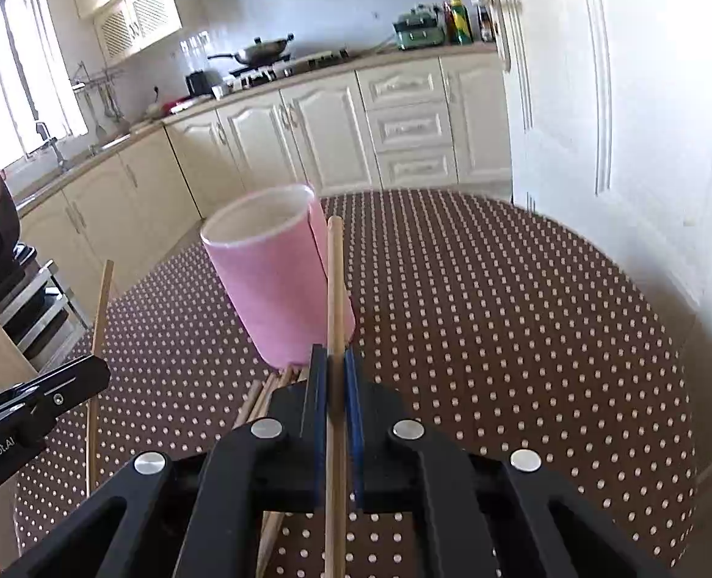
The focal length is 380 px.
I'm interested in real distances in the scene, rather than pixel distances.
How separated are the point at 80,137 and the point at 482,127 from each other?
2345 millimetres

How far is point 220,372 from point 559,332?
25.1 cm

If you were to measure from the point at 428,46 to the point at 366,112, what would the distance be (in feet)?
1.522

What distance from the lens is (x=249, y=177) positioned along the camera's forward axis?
201.1 cm

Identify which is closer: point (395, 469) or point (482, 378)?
point (395, 469)

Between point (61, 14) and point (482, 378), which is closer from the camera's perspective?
point (482, 378)

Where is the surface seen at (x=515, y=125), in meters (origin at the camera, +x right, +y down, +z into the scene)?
(0.362, -0.357, 0.733)

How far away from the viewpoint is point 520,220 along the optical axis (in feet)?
1.149

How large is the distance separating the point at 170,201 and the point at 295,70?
1.026 m

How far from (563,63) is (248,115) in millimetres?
1704

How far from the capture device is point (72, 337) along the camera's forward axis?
79.9cm

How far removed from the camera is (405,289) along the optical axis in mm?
311

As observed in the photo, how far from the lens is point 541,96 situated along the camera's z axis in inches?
22.04

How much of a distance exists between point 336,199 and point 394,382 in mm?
302

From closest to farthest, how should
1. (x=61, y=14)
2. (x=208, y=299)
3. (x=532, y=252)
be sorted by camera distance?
1. (x=532, y=252)
2. (x=208, y=299)
3. (x=61, y=14)

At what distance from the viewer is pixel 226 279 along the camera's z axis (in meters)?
0.226

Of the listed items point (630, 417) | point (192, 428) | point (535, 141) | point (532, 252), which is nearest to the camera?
point (630, 417)

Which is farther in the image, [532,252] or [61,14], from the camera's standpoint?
[61,14]

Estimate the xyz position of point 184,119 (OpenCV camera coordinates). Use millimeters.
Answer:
(-968, -954, 1823)

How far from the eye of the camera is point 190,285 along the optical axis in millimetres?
392

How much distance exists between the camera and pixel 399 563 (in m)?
0.146

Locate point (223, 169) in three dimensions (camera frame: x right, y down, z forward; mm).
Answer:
(-756, -682, 1996)

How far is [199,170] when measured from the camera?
202.5cm
